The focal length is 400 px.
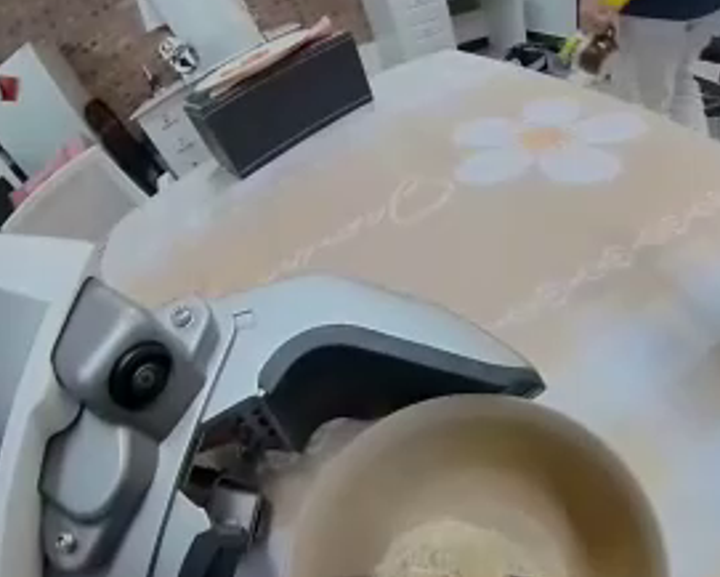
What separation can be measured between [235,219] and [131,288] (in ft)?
0.443

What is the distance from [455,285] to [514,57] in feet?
9.818

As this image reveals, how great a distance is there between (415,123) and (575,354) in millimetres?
344

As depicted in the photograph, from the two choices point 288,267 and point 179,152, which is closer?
point 288,267

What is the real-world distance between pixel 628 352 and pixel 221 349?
0.581 ft

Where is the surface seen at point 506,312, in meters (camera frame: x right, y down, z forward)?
(0.080, 0.011, 0.214)

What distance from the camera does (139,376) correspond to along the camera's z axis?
0.307 ft

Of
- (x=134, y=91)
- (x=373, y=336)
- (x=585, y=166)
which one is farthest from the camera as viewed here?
(x=134, y=91)

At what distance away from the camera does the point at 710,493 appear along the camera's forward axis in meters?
0.106

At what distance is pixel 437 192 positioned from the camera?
1.066 feet

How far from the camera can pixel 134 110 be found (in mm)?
2911

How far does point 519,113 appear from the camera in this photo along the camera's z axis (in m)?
0.384

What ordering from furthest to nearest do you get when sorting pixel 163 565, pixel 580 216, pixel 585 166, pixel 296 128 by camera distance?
pixel 296 128
pixel 585 166
pixel 580 216
pixel 163 565

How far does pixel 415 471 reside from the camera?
141 mm

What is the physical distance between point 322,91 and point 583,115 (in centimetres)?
30.7

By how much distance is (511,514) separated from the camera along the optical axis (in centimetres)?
13.1

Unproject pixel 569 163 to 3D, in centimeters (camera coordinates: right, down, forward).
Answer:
(16.0, -10.6, 29.4)

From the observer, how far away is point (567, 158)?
30.1 cm

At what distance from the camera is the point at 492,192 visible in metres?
0.300

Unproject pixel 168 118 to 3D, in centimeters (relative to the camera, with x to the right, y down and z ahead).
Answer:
(-132.2, -118.5, 275.3)

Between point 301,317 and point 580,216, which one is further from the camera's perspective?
point 580,216

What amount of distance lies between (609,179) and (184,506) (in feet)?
1.043

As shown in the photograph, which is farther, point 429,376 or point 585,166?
point 585,166
